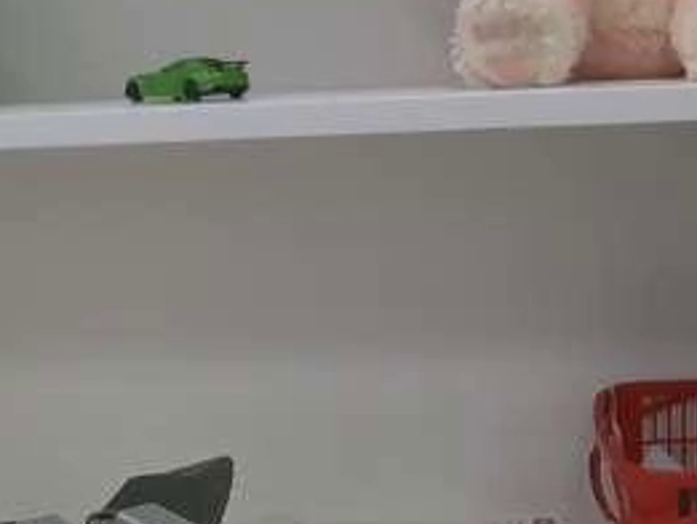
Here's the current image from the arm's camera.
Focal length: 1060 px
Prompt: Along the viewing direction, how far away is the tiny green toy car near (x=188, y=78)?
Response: Its depth is about 604 millimetres.

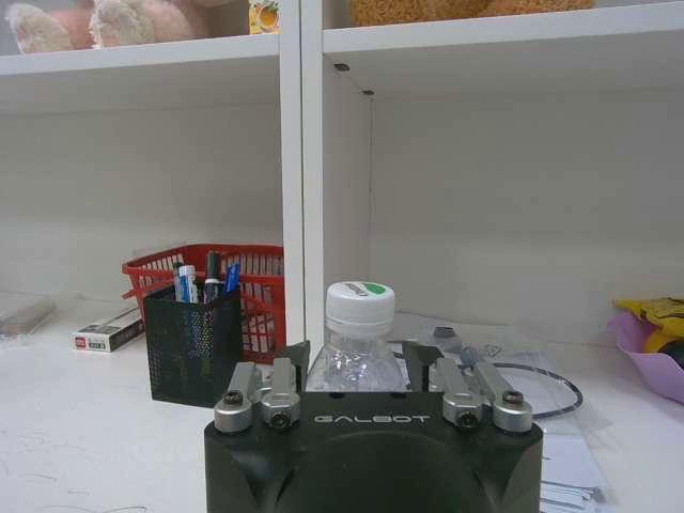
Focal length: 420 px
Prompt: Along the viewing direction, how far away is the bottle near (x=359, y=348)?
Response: Its depth is about 201 millimetres.

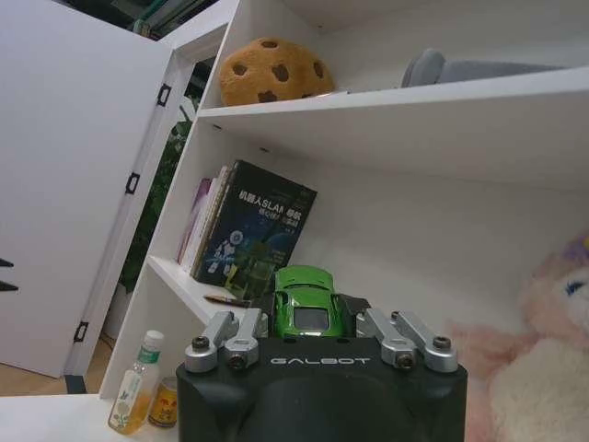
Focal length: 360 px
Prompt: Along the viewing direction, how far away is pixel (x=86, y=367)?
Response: Its depth is about 2212 millimetres.

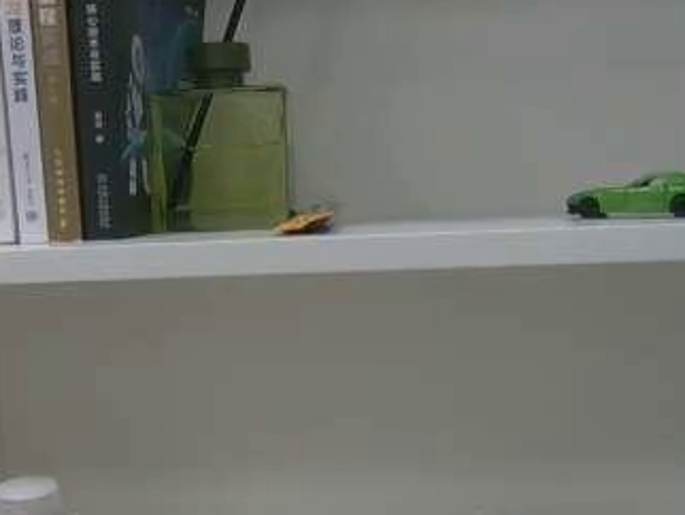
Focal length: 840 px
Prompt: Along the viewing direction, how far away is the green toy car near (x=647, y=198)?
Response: Its depth is about 496 millimetres.

